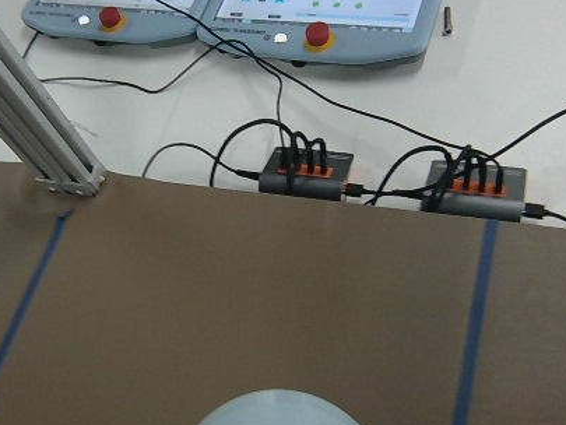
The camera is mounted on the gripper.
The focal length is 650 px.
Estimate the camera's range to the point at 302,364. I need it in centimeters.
52.3 centimeters

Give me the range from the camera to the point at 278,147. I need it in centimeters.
72.8 centimeters

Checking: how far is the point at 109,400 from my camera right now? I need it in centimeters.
53.6 centimeters

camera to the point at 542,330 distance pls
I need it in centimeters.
50.3 centimeters

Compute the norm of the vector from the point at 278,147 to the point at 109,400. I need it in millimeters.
333 millimeters

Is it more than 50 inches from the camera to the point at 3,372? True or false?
false

